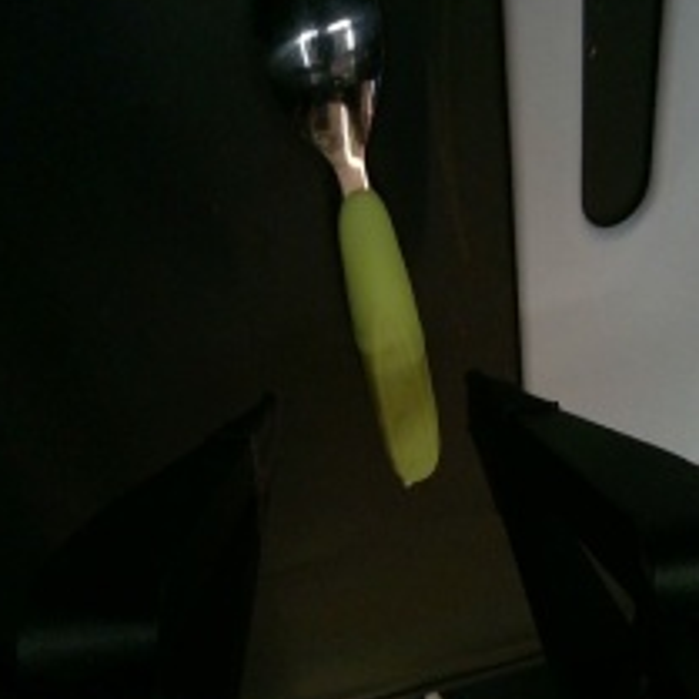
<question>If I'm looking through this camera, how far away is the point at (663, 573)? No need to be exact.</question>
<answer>7 centimetres</answer>
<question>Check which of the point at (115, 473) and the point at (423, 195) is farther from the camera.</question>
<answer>the point at (115, 473)</answer>
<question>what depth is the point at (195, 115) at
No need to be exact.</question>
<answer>15 centimetres</answer>
